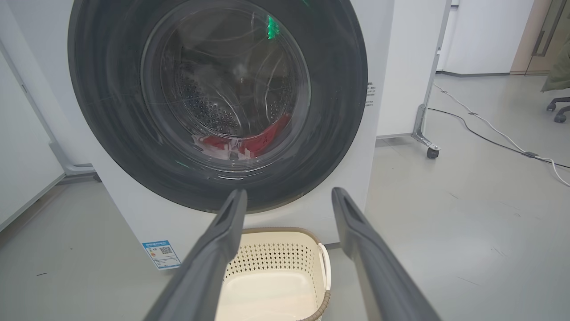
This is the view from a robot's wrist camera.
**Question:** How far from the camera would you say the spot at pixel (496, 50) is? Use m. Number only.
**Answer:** 2.224

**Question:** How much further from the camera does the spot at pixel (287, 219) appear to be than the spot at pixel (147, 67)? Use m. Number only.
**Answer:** 0.193

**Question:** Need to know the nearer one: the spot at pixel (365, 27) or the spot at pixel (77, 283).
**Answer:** spot at pixel (365, 27)

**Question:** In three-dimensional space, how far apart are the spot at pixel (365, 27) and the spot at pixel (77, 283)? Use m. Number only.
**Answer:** 0.851

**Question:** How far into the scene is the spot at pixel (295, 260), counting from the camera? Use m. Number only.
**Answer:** 0.533

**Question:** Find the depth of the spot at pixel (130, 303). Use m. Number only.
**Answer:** 0.499

